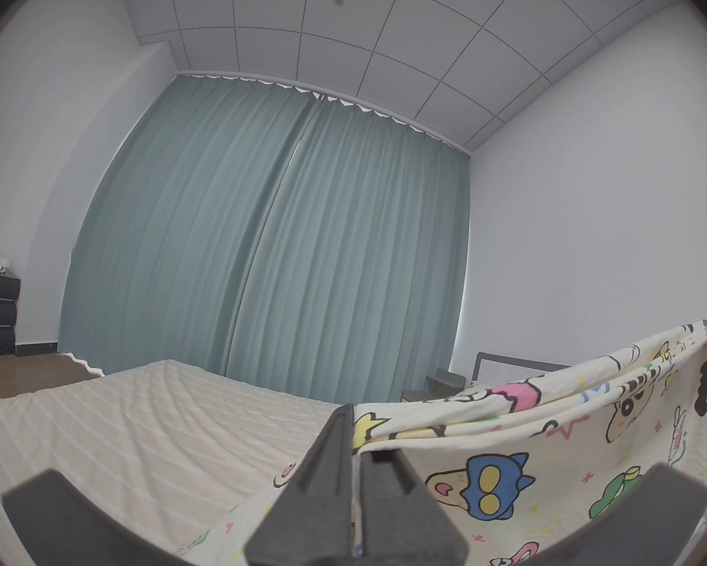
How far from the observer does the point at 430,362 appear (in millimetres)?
1700

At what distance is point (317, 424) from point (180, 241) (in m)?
1.479

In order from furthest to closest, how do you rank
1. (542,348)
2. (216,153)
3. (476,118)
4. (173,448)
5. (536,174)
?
(476,118)
(216,153)
(536,174)
(542,348)
(173,448)

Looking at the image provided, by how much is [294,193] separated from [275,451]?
1.576m

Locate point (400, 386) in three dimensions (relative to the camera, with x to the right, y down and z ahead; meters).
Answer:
(0.367, 0.811, 1.607)

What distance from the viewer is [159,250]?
125.9 centimetres

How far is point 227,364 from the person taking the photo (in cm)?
126.5

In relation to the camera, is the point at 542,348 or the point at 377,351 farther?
the point at 377,351

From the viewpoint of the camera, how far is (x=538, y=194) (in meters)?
1.191

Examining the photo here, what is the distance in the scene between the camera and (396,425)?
77 mm

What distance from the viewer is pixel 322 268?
1.535 metres

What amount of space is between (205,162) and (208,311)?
45.88 inches

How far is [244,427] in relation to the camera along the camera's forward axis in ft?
2.158

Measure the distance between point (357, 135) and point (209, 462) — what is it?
7.592 ft

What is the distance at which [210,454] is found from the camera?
442 millimetres

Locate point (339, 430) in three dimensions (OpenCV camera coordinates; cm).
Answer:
(-0.5, 5.5, 7.2)

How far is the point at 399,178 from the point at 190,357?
6.956 feet

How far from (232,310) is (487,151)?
265.6 cm

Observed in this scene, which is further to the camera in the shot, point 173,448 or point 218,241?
point 218,241

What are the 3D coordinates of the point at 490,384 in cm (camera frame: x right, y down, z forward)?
(88.8, 64.3, 119.3)

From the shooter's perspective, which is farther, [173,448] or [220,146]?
[220,146]

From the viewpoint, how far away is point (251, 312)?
4.470 feet

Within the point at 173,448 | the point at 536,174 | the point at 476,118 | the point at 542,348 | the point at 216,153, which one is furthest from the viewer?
the point at 476,118
